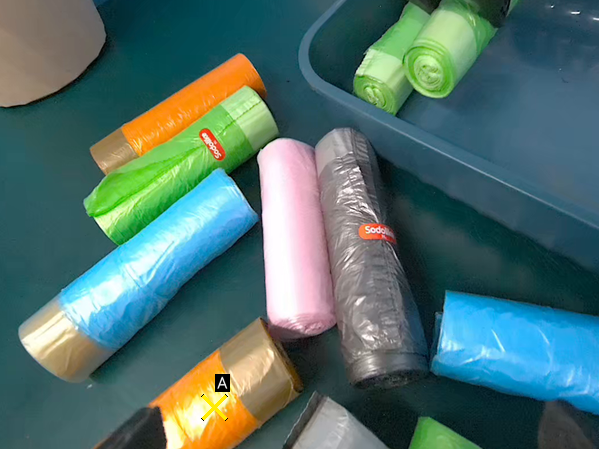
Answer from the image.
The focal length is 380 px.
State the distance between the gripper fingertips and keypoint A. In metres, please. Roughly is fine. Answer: 0.13
